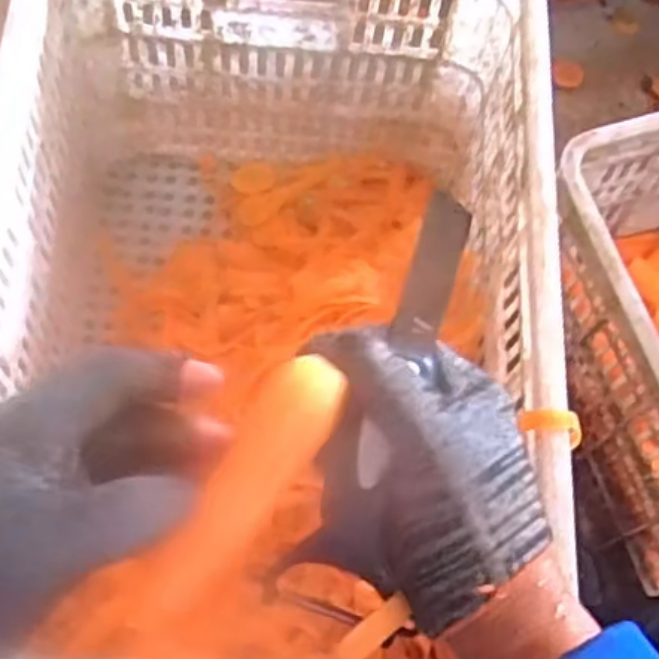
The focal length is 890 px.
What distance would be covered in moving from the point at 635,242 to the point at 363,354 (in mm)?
625

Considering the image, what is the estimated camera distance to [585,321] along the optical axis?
31.27 inches

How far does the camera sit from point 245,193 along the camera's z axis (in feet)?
3.18

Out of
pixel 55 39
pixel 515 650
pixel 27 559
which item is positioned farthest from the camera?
pixel 55 39

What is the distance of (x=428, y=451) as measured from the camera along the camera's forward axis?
34.0 cm

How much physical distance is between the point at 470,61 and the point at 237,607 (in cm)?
54.2

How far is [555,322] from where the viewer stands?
24.17 inches

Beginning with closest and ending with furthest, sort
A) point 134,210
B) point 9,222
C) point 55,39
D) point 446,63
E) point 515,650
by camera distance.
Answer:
point 515,650 < point 9,222 < point 55,39 < point 446,63 < point 134,210

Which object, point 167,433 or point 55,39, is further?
point 55,39

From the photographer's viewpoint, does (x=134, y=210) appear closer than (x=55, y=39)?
No

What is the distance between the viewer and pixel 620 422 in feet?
2.53

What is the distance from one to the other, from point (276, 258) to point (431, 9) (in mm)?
275

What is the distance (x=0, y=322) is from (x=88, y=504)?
1.283 feet

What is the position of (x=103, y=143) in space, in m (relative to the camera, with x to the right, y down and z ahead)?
(-0.247, -0.202, 0.965)

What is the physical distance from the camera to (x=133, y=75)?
89.7cm

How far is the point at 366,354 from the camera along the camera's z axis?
35.5 centimetres

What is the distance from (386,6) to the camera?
2.650 feet

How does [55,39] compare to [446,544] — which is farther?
[55,39]

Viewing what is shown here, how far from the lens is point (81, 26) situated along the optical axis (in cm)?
82.0

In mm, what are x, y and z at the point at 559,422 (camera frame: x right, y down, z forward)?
(151, 62, 591)

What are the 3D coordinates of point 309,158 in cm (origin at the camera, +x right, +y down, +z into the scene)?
(-2.3, -18.2, 96.3)

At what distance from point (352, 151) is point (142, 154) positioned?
0.775 ft
